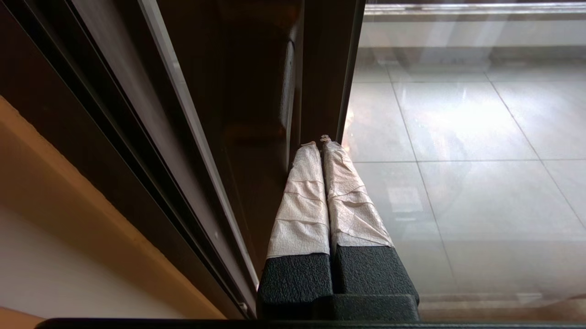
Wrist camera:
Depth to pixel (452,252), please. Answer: That's 1.20 m.
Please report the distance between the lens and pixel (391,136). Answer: Depth: 1.58 m.
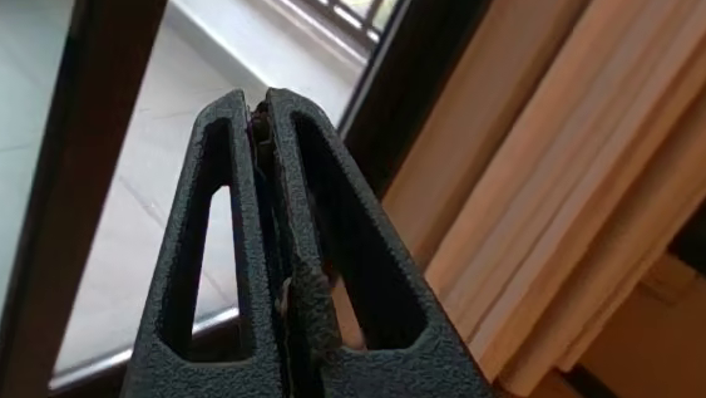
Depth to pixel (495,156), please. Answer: That's 1.36 m.
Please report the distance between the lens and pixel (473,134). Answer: Depth: 1.35 m.
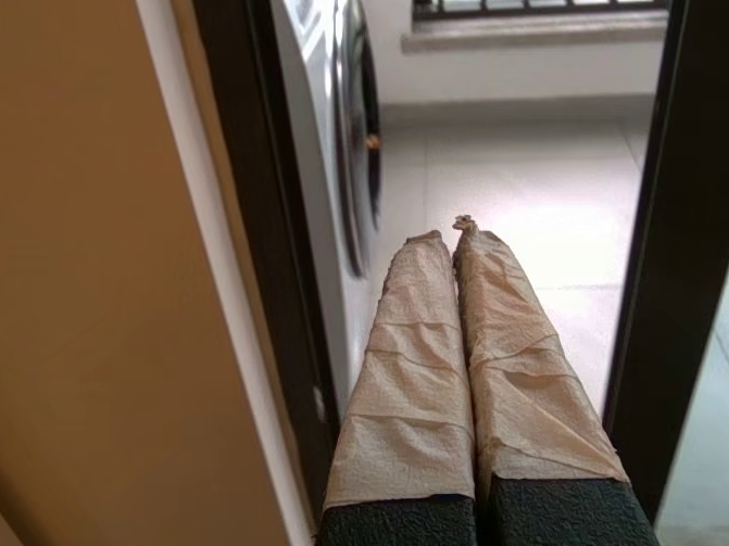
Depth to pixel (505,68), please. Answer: That's 2.24 m.
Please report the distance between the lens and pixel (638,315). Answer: Depth: 0.66 m.
